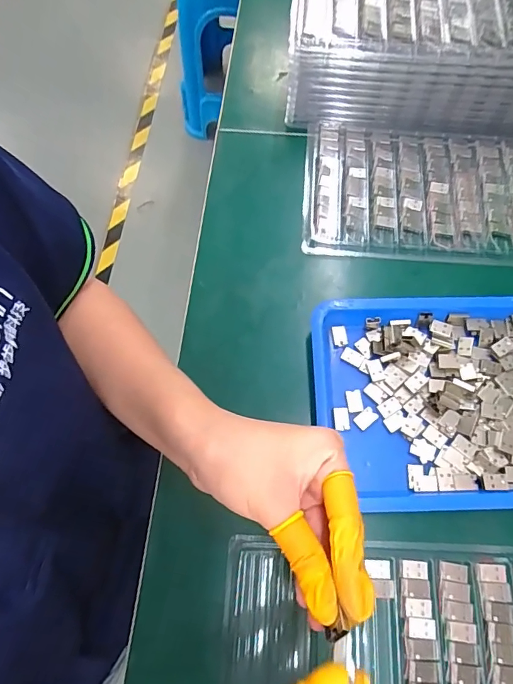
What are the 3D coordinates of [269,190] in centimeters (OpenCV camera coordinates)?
(1.6, -16.2, 47.9)

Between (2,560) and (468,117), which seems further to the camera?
(468,117)

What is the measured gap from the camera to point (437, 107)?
0.467m

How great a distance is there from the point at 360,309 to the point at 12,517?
0.284m

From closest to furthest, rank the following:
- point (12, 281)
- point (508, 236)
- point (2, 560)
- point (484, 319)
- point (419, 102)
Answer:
point (2, 560)
point (12, 281)
point (484, 319)
point (508, 236)
point (419, 102)

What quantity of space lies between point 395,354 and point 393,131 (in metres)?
0.267

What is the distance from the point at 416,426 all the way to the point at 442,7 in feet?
1.364

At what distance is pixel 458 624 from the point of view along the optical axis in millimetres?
290

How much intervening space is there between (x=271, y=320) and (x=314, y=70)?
260 millimetres

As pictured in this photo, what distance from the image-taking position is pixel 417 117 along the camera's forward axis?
0.480 meters

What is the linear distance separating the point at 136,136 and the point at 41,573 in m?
1.593

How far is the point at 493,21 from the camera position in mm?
424

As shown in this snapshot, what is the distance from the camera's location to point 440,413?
345mm

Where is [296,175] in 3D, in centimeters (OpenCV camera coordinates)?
(4.6, -18.0, 48.1)

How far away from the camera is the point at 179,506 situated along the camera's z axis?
1.092 ft

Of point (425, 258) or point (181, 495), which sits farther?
point (425, 258)

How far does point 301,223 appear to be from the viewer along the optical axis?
1.466ft

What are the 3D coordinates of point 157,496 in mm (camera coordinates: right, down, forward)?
(-73, 117, 334)

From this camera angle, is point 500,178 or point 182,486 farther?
point 500,178

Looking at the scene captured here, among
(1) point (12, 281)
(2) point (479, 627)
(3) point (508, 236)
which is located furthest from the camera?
(3) point (508, 236)

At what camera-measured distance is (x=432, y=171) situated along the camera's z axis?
454 millimetres

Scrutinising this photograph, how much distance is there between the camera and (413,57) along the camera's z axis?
1.379 ft

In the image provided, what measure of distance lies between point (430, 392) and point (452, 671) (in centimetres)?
19.3
